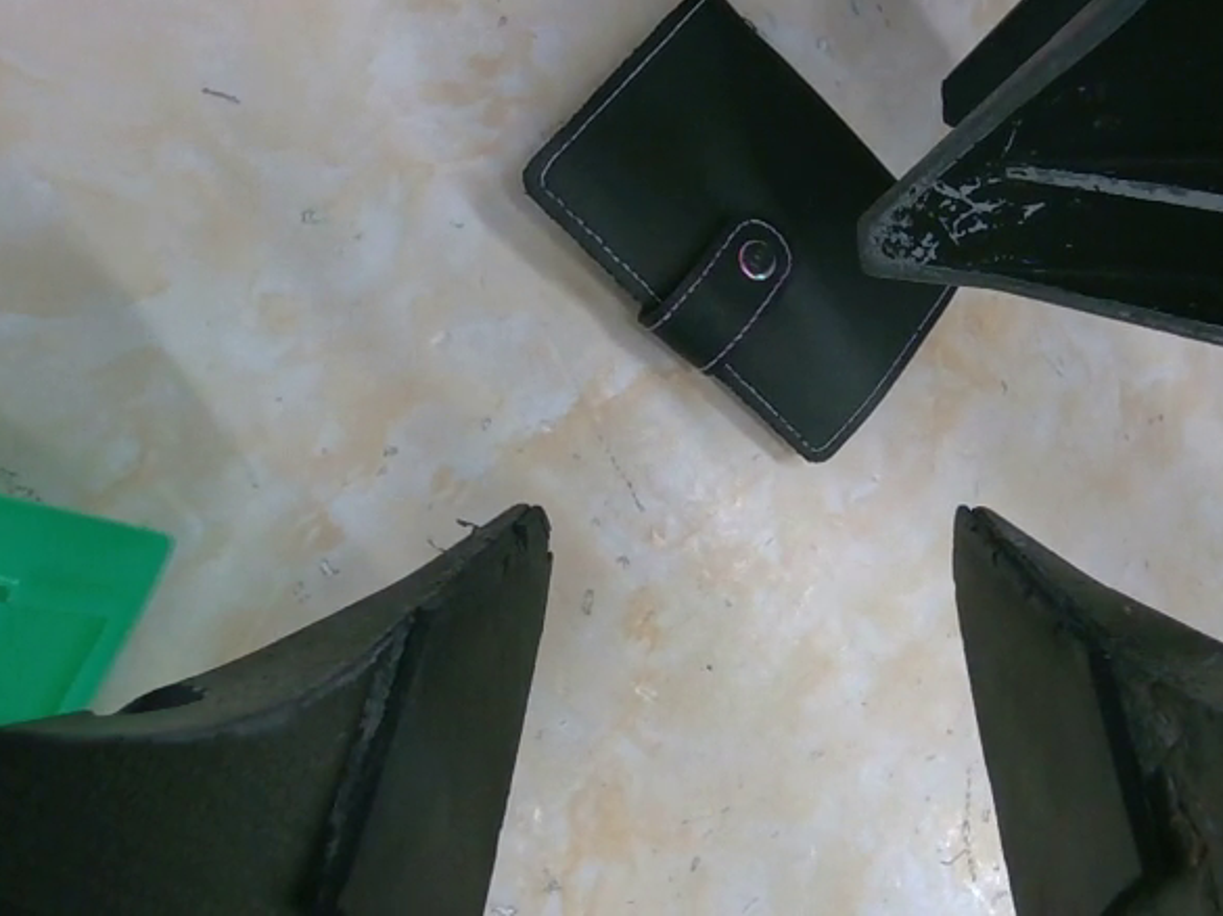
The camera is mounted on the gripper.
Input: For my lab report, what is the width of the black card holder at pixel [705, 178] in centimetres?
Output: 10
Input: Where along the depth axis is the black card holder at pixel [705, 178], counting from the camera in centimetres?
Output: 22
